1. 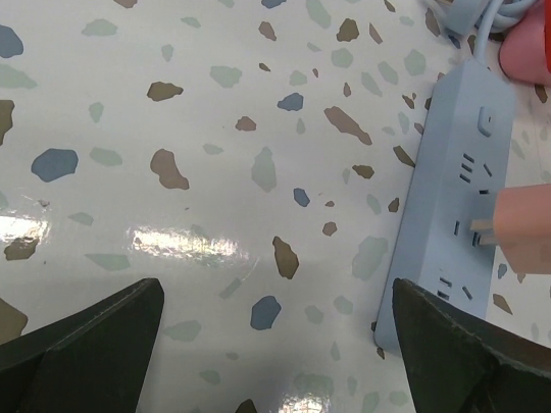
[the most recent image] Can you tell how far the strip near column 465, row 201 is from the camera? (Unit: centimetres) 19.4
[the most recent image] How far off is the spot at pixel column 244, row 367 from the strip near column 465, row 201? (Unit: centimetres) 13.2
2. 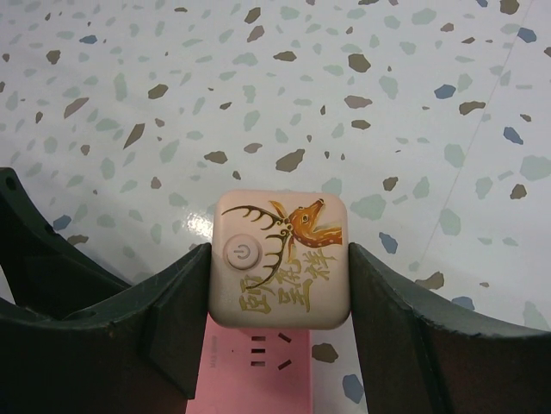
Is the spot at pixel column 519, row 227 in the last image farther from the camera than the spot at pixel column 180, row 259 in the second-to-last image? yes
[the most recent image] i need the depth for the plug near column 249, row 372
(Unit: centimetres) 18.0
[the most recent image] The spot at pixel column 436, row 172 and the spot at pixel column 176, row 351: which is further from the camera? spot at pixel column 436, row 172
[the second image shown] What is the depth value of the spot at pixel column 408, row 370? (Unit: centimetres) 7.5
